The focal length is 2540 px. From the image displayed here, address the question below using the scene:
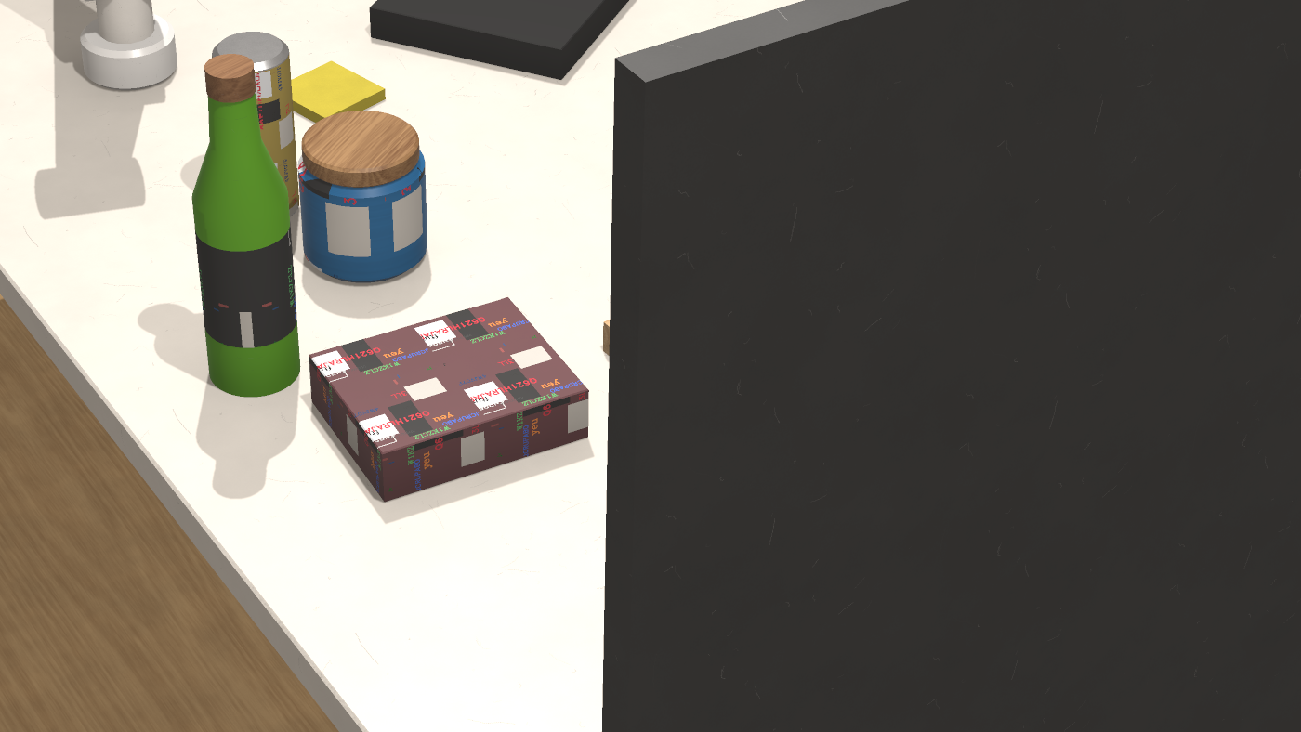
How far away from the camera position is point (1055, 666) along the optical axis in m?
1.253

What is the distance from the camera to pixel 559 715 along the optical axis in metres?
1.430

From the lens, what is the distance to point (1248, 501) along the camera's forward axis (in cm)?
127.5

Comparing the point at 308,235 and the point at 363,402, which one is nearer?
the point at 363,402

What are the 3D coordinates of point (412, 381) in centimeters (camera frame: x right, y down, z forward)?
(-15.2, 1.0, 161.2)

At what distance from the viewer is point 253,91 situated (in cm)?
155.0

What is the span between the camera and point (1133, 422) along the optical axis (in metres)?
1.179

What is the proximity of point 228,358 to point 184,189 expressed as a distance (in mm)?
257

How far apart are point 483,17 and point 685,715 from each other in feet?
3.352

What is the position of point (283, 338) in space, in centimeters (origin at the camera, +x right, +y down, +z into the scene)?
(-23.8, -1.8, 164.5)

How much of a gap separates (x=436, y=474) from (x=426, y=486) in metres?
0.010

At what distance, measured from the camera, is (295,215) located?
1834mm

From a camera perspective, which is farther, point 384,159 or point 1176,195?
point 384,159

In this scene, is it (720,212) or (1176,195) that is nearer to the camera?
(720,212)

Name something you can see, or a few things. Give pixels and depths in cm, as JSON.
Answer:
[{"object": "bottle", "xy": [243, 242], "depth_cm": 158.7}, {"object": "tile", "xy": [333, 92], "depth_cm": 195.5}]

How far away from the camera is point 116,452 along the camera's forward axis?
2.596 meters

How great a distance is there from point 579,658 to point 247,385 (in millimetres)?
328

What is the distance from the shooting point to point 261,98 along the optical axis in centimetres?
175.4
